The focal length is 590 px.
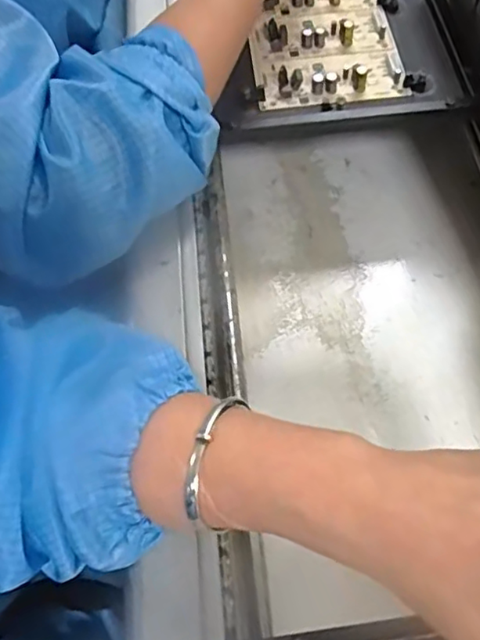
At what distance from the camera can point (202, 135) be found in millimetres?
382

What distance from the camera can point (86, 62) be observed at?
371 mm

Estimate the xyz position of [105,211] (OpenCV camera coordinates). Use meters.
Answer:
(-0.082, -0.067, 0.364)

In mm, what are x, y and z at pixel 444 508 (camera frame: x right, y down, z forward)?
(80, 73, 232)

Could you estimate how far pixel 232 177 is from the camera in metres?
0.565

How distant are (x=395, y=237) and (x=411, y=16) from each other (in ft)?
0.678

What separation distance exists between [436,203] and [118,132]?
319mm

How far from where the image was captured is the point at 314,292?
508 mm

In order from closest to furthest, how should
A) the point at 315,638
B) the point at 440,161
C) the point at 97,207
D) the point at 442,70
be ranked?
the point at 315,638
the point at 97,207
the point at 442,70
the point at 440,161

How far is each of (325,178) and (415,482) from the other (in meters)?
0.377

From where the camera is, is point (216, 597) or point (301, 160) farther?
point (301, 160)

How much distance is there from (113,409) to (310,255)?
11.24 inches

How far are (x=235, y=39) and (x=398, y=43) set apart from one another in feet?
0.519

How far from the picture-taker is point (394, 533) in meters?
0.233

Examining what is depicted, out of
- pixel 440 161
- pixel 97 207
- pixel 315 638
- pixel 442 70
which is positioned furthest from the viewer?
pixel 440 161

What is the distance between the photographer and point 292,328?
0.494 metres

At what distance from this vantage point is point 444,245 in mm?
525

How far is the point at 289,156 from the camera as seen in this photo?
22.44 inches

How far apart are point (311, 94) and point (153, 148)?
0.571 feet

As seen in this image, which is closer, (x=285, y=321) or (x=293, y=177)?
(x=285, y=321)

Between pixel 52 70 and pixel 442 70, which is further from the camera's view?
pixel 442 70

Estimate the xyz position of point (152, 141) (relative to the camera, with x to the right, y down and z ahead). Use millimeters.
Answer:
(-54, -111, 360)

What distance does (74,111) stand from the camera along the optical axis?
355mm
